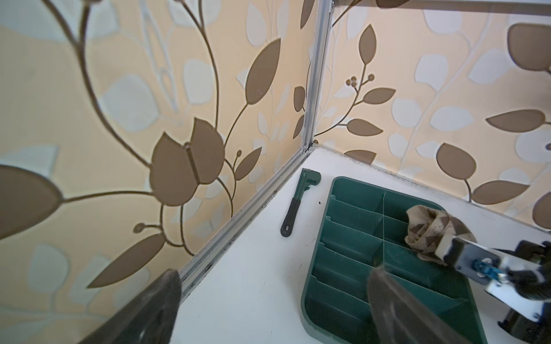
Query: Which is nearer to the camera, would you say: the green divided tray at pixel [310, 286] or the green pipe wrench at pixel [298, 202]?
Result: Looks like the green divided tray.
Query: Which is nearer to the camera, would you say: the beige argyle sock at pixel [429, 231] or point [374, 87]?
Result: Looks like the beige argyle sock at pixel [429, 231].
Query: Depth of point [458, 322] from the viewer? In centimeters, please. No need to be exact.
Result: The depth is 29 cm.
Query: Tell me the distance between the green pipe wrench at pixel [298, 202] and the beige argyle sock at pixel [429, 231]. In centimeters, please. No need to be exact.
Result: Around 27 cm.
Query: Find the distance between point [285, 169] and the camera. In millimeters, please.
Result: Roughly 646 mm from the viewpoint.
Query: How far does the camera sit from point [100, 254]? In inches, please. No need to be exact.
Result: I'd say 11 in.
